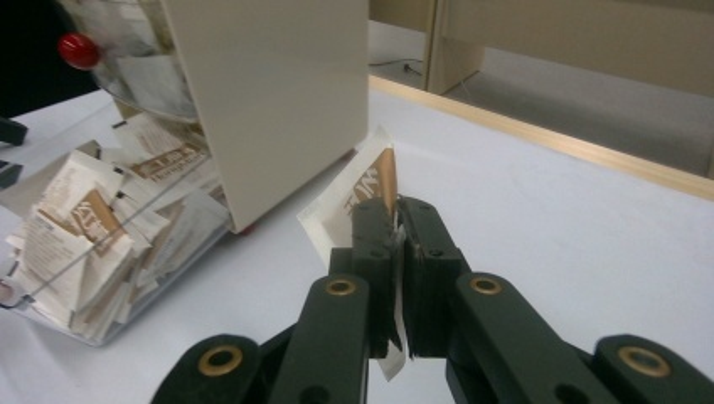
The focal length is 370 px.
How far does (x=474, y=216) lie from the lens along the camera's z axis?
28.8 cm

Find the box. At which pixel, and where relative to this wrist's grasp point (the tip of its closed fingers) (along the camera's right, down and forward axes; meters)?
[271, 93], offset (-0.061, -0.074, 0.114)

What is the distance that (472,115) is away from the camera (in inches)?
17.39

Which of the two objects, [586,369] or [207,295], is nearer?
[586,369]

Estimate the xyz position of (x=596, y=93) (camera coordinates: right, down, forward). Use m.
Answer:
(1.210, -0.545, 1.828)

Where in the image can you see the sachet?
(354, 197)

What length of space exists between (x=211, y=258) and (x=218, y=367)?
0.222m

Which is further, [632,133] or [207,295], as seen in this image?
[632,133]

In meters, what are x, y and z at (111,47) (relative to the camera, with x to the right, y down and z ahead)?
(-0.125, -0.079, 0.186)

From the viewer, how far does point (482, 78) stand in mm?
1967

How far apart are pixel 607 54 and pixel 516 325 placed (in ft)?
5.026

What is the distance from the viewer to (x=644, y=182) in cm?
31.6

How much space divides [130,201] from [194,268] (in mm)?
61

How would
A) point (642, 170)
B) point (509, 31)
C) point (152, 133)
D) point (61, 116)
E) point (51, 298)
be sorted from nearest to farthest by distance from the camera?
1. point (51, 298)
2. point (152, 133)
3. point (642, 170)
4. point (61, 116)
5. point (509, 31)

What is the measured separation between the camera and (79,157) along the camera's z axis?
0.775 feet

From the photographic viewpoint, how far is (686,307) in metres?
0.227

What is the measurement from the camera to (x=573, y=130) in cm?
159.4

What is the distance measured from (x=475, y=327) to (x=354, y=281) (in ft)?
0.078

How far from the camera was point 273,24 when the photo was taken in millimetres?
206
